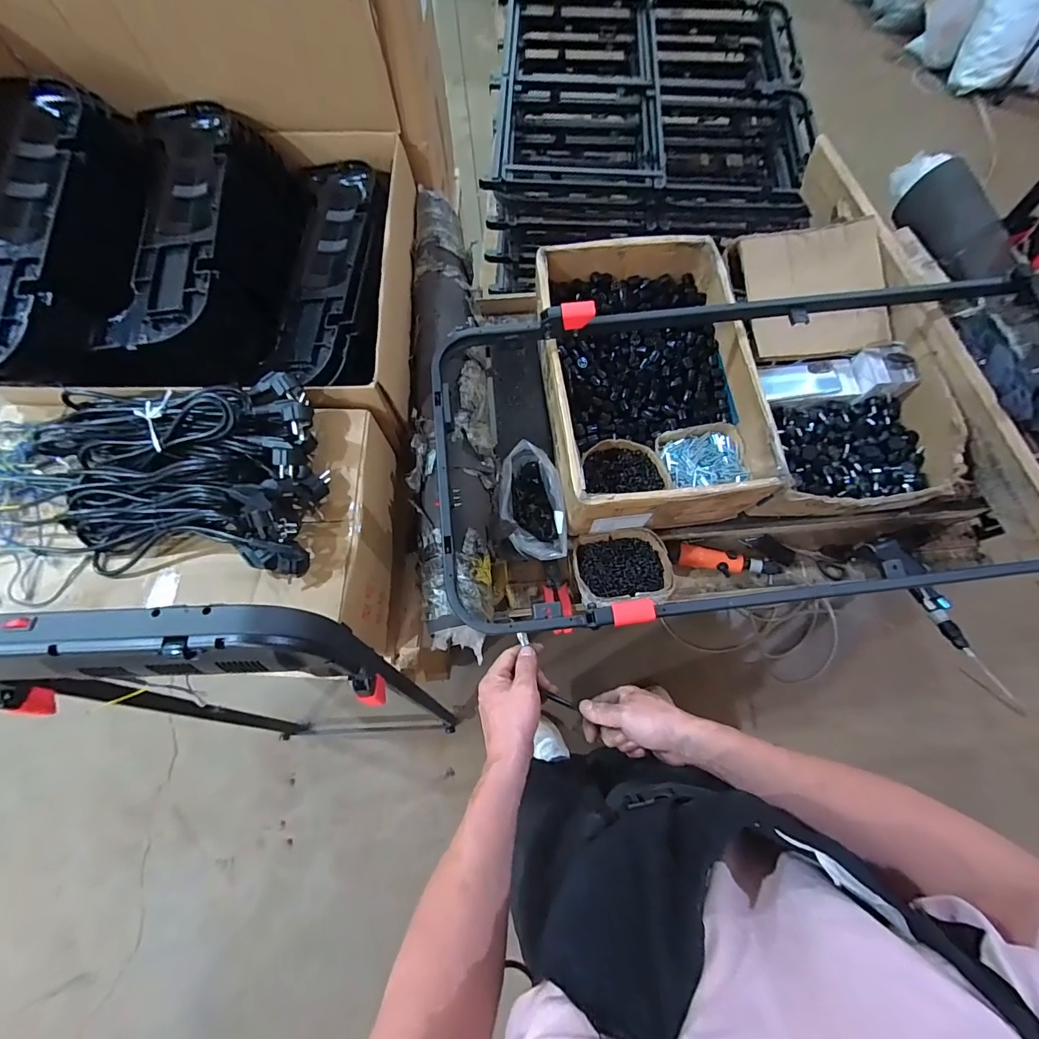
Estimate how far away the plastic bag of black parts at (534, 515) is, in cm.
83.1
